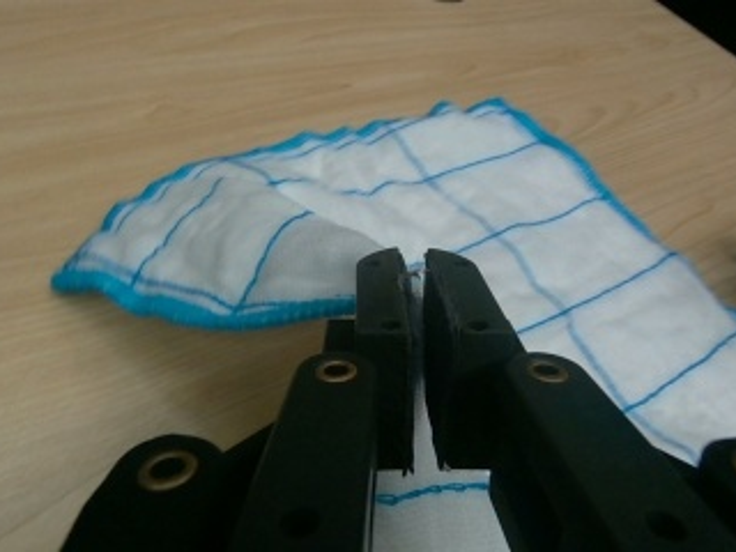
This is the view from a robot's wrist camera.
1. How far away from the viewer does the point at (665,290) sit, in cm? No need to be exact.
Roughly 24 centimeters.
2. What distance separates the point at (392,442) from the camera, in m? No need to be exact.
Roughly 0.08 meters.
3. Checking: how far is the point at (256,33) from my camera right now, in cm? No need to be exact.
Roughly 30 centimeters.
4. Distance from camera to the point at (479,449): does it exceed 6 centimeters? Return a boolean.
True
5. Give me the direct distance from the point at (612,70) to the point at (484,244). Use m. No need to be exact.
Roughly 0.24 meters.
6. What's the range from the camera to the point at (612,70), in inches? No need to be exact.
Roughly 15 inches.
